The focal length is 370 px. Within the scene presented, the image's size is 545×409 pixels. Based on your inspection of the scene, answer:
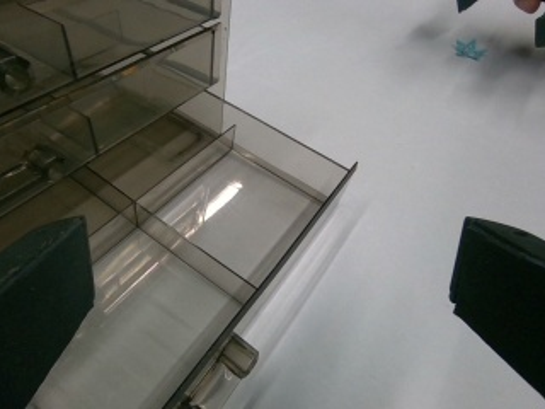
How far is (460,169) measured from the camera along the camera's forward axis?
0.786ft

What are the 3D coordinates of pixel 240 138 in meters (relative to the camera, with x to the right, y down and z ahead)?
(-0.018, -0.036, 0.204)

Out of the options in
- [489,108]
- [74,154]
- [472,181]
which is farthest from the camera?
[489,108]

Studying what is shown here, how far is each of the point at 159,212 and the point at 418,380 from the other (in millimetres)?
132

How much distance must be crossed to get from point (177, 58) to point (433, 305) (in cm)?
15.6

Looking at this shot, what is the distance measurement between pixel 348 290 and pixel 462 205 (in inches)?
3.77

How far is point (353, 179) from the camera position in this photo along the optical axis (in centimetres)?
21.8

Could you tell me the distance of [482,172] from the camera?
0.240 m

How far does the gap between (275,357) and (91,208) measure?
0.357ft

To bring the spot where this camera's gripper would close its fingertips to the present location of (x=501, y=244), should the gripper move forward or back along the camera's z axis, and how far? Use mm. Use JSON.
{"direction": "back", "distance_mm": 39}

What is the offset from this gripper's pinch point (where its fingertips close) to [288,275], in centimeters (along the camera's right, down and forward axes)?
(0.8, 2.4, 5.5)

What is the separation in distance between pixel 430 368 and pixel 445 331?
0.020 metres

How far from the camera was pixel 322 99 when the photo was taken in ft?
0.887

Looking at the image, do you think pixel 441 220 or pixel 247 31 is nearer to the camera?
pixel 441 220

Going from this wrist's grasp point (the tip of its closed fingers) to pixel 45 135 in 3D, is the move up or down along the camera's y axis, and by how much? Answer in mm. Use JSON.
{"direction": "up", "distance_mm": 30}

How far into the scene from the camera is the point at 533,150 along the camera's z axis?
0.872 feet

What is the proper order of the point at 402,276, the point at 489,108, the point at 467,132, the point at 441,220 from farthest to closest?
the point at 489,108 → the point at 467,132 → the point at 441,220 → the point at 402,276

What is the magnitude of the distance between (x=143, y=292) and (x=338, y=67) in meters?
0.239

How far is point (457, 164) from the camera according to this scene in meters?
0.243

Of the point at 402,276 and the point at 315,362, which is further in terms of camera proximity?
the point at 402,276

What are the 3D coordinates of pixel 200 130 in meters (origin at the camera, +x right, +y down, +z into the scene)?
(-0.044, -0.044, 0.219)

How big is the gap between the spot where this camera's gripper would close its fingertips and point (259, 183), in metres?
0.090

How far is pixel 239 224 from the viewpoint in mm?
182

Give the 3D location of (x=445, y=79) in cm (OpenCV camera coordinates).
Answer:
(14.1, -10.3, 31.7)

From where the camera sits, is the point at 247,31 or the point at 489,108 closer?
the point at 489,108

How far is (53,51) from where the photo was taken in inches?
4.14

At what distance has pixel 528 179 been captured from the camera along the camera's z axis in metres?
0.243
